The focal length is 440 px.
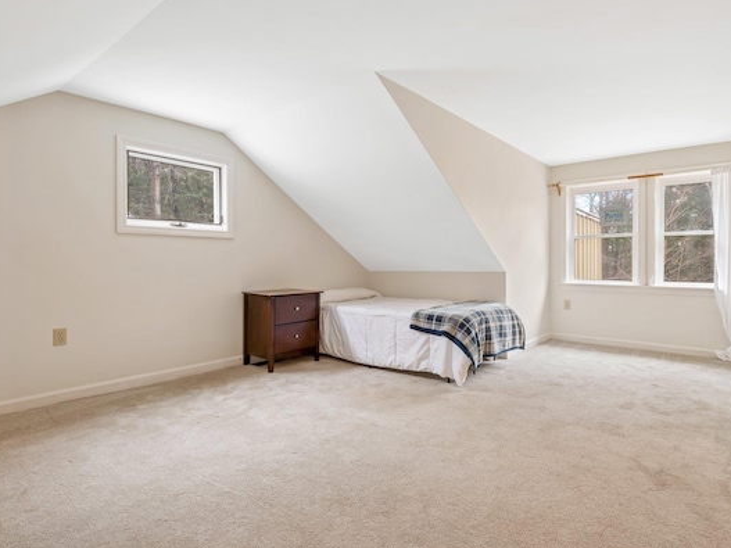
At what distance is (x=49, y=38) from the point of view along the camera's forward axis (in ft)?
6.20

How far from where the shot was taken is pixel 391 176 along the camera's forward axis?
12.3 ft

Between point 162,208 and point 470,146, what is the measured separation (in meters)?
2.68

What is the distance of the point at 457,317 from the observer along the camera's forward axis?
11.3 ft

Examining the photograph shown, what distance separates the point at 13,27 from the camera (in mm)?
1564

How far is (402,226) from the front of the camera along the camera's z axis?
14.2 feet

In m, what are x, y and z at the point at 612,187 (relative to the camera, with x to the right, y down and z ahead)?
(2.83, -0.98, 4.86)

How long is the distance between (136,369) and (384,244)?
2580mm

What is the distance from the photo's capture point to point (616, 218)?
15.9ft

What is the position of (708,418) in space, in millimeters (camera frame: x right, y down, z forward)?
(2089, 878, 2571)

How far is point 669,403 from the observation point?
9.38 ft

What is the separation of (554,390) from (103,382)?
329 cm

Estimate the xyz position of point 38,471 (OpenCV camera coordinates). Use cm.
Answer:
(-148, 90, 207)

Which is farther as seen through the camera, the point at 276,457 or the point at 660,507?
the point at 276,457

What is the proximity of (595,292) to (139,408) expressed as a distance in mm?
4609

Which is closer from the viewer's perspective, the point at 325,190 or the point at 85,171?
the point at 85,171

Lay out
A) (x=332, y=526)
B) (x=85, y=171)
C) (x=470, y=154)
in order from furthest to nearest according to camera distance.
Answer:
(x=470, y=154), (x=85, y=171), (x=332, y=526)

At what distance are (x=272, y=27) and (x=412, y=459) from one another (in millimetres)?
2248

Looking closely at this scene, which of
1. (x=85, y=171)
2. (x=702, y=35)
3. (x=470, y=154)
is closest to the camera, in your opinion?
(x=702, y=35)

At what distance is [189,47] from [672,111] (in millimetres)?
3462

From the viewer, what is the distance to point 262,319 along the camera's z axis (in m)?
3.93

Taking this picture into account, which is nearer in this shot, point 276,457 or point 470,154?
point 276,457

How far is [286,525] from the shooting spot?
1.61 meters
